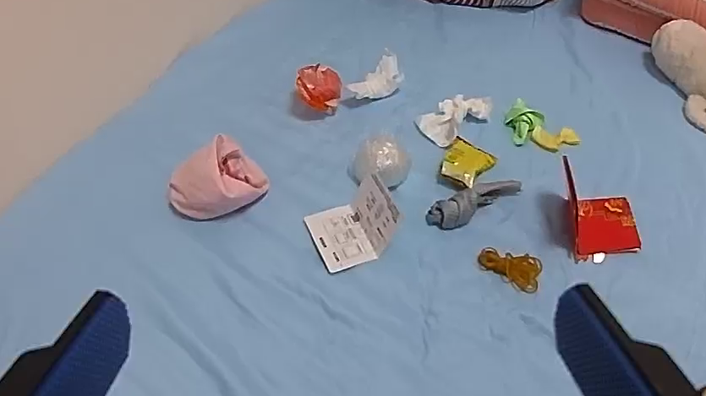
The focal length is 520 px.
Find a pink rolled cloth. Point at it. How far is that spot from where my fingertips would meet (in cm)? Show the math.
Where the fingertips would meet: at (340, 285), depth: about 13.1 cm
Pink rolled cloth: at (218, 179), depth: about 60.9 cm
Ahead = object depth - fingertip depth = 60.9 - 13.1 = 47.8 cm
Right of the fingertips: about -14.7 cm
Down from the fingertips: about 0.0 cm
Distance = sqrt(ahead^2 + right^2 + down^2) = sqrt(47.8^2 + (-14.7)^2 + 0.0^2) = 50.0 cm
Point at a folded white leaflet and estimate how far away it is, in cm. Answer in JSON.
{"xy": [353, 227], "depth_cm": 61.9}
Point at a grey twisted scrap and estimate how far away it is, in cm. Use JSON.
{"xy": [466, 204], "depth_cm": 59.6}
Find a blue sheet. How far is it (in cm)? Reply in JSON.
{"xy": [254, 360], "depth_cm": 50.2}
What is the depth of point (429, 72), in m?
0.84
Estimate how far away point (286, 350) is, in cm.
51.0
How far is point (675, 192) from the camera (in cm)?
60.6
